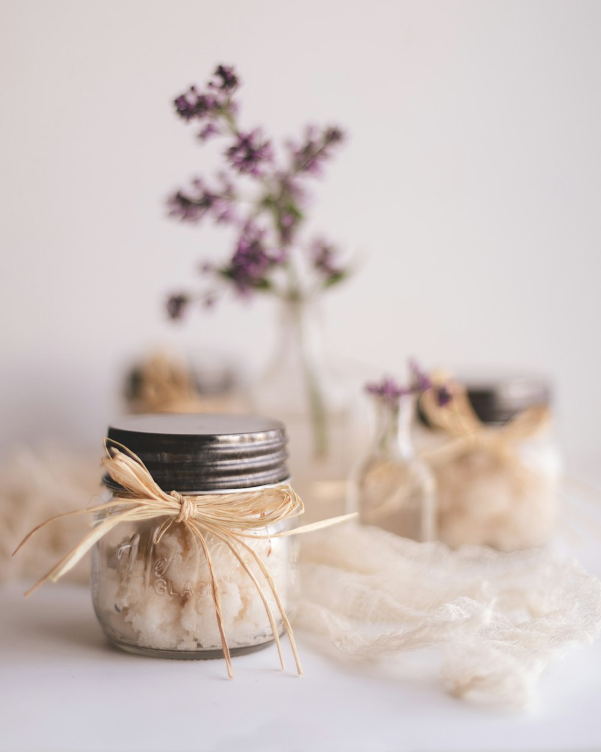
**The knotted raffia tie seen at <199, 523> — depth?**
0.481 m

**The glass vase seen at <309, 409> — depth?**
0.647 m

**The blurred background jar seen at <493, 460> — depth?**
0.634 m

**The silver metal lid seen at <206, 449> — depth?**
0.486 m

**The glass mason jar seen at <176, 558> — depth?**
0.479 m

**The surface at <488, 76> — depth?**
0.833 m

